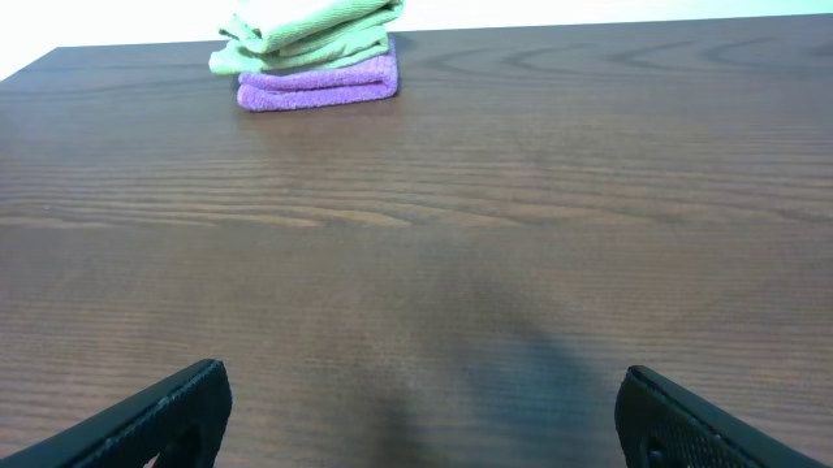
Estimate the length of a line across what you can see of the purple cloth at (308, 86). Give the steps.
Physical size ~ 15.4 cm
Edge pixels: (240, 104), (396, 64)
Size in pixels = sqrt((396 - 240)**2 + (104 - 64)**2) = 161 px
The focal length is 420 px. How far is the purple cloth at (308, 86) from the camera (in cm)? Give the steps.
Depth = focal length * physical size / size in pixels = 420 * 15.4 / 161 = 40.2 cm
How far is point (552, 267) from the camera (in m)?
0.253
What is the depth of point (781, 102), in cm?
36.4
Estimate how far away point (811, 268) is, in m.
0.240
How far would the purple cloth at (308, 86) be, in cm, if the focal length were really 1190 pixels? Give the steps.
Depth = focal length * physical size / size in pixels = 1190 * 15.4 / 161 = 113.8 cm
